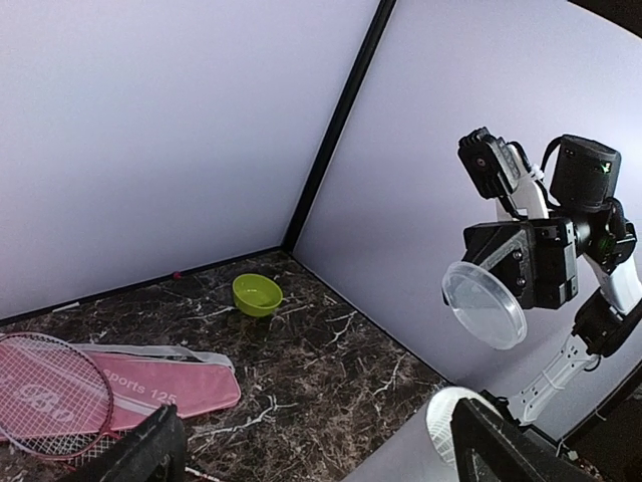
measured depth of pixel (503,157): 22.9 cm
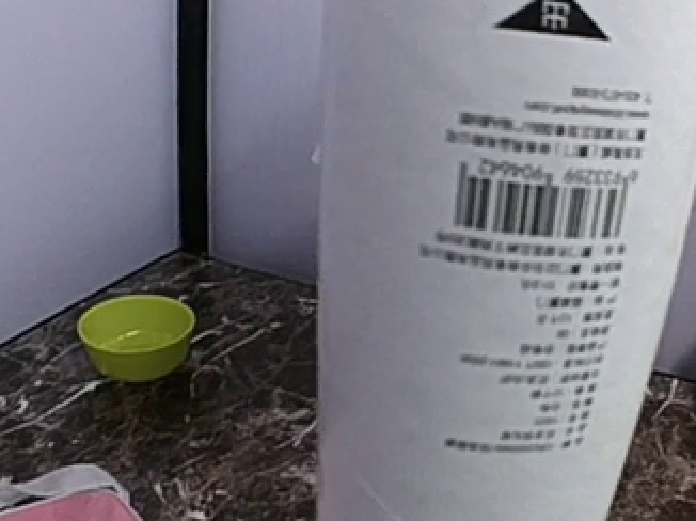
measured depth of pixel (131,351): 69.2 cm
